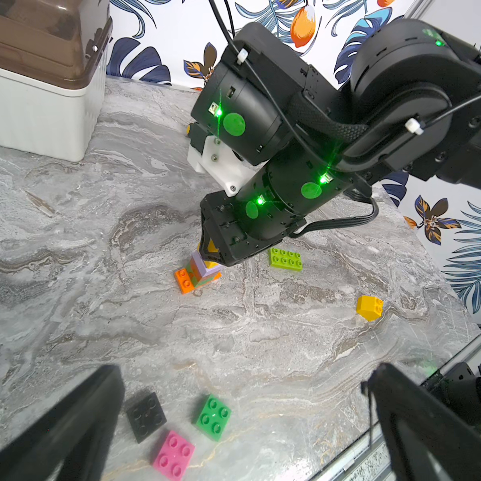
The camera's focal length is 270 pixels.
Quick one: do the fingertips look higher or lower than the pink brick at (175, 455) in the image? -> higher
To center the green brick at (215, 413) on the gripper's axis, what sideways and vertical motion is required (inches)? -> left by 1.5 in, down by 9.1 in
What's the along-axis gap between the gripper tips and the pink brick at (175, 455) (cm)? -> 8.7 cm
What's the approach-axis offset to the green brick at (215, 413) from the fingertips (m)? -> 0.125 m
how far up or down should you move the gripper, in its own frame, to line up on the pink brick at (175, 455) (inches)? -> down by 9.2 in
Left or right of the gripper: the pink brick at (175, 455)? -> left
